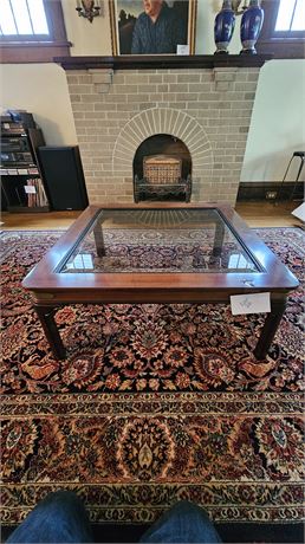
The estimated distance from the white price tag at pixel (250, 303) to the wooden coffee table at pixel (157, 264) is 41cm.
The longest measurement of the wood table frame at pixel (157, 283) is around 97cm.
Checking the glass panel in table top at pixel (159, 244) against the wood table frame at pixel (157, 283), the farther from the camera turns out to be the glass panel in table top.
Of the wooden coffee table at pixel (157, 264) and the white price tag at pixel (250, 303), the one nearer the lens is the white price tag.
